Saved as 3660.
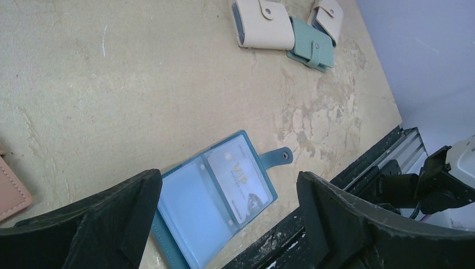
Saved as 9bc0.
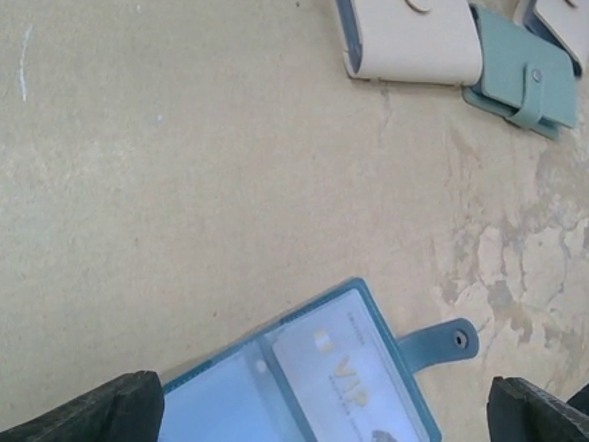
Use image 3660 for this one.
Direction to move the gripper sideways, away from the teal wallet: left.
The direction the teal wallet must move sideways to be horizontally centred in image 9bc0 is left.
